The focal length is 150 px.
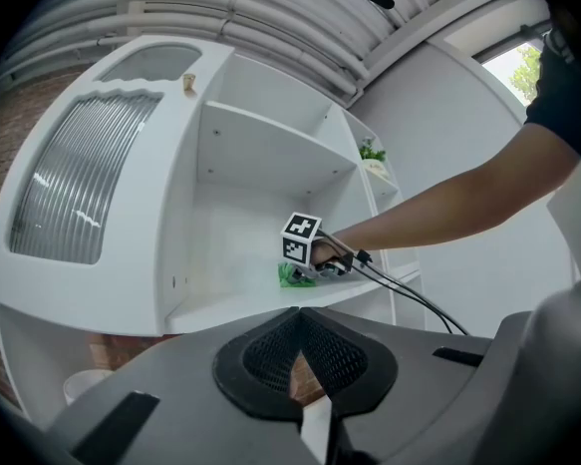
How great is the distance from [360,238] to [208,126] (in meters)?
0.35

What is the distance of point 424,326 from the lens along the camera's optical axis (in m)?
0.38

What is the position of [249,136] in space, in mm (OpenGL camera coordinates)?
(-82, 192, -267)

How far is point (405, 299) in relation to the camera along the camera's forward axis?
0.46 meters

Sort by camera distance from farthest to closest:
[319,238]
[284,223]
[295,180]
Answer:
1. [284,223]
2. [295,180]
3. [319,238]

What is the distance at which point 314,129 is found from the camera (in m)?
0.55

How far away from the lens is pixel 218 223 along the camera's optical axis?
38.5 cm

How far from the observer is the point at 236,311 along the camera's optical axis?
0.16 meters

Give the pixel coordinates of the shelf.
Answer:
(233, 302)

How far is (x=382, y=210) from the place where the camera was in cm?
57.7

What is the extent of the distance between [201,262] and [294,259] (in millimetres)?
228

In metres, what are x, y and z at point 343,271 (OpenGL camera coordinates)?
(0.118, -0.088, -0.320)

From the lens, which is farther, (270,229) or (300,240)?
(270,229)

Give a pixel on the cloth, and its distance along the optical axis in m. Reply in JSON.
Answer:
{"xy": [294, 275], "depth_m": 0.374}

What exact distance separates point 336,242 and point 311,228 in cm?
5.7

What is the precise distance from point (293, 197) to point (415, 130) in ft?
2.91

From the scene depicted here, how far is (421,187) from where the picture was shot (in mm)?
650

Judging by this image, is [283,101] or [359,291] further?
[283,101]

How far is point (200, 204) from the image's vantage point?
0.37 metres
